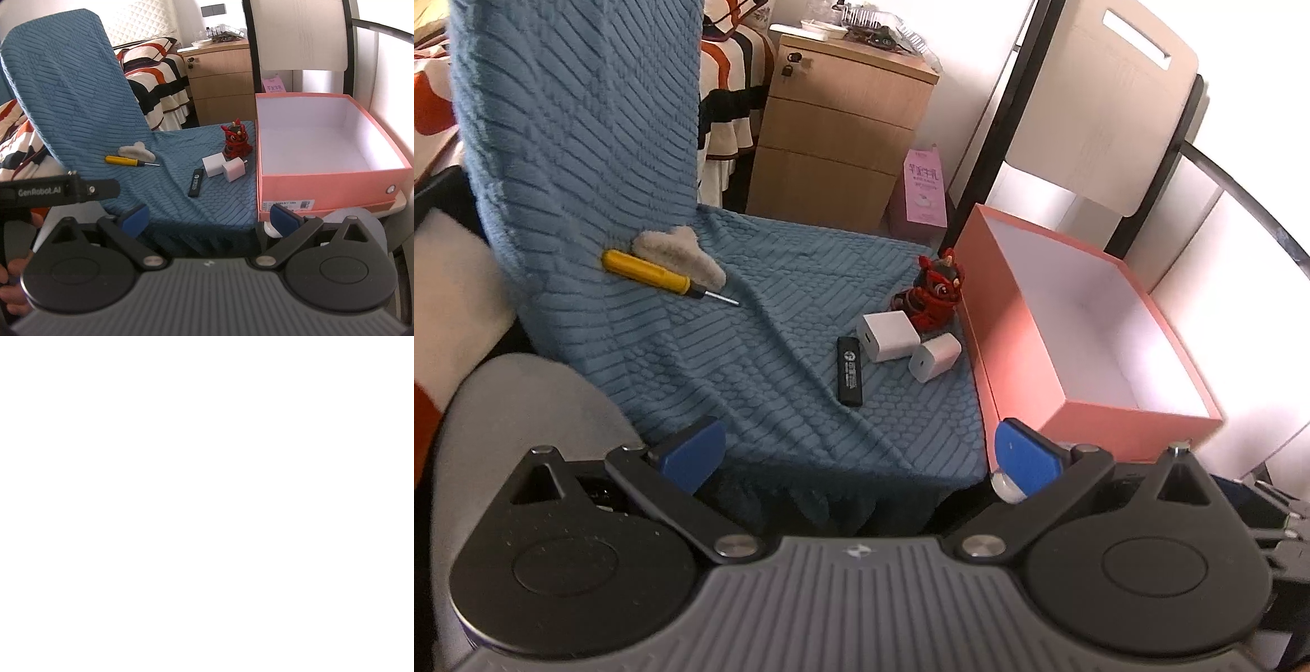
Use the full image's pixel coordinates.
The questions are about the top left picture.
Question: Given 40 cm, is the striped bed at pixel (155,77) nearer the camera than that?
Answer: no

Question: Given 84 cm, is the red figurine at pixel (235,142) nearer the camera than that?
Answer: yes

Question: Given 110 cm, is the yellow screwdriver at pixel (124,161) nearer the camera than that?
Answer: yes

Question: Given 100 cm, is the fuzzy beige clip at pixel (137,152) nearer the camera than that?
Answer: yes

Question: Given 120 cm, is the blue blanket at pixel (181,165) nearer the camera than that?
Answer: yes

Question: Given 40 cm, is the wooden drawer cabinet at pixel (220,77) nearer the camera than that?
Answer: no

